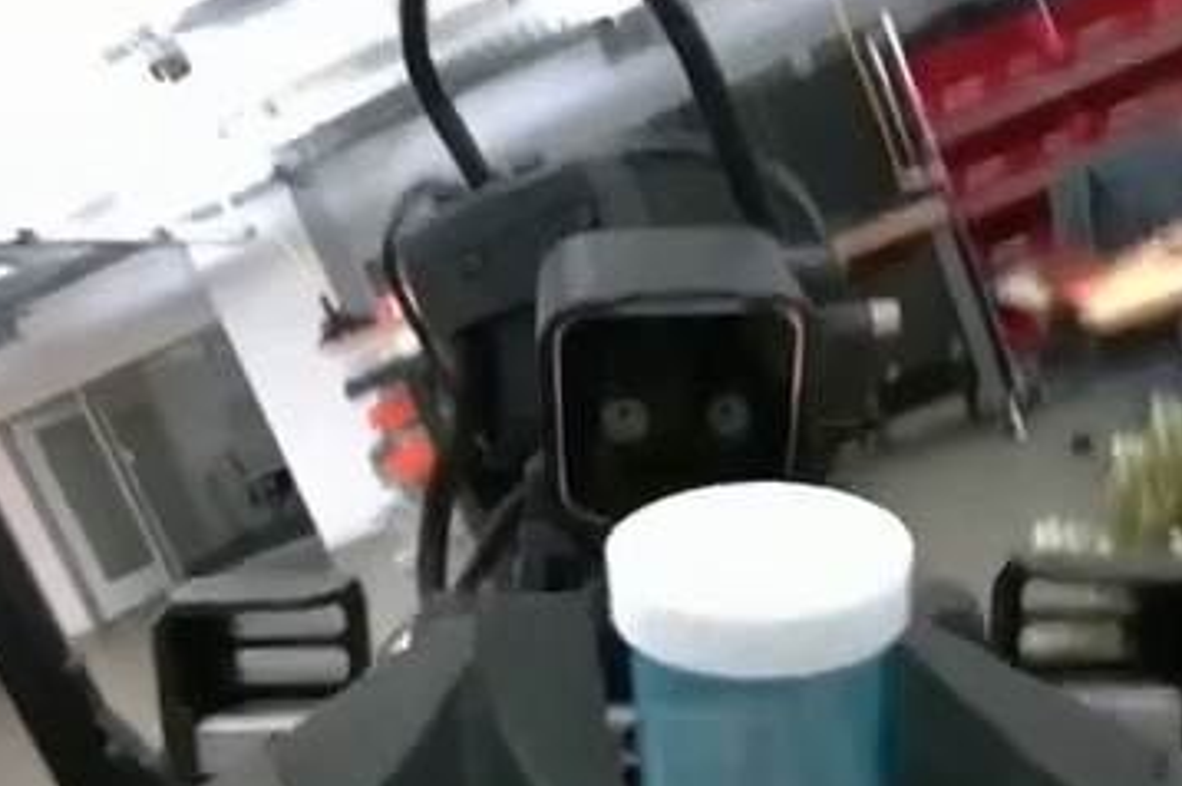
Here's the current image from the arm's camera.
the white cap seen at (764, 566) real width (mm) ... 25
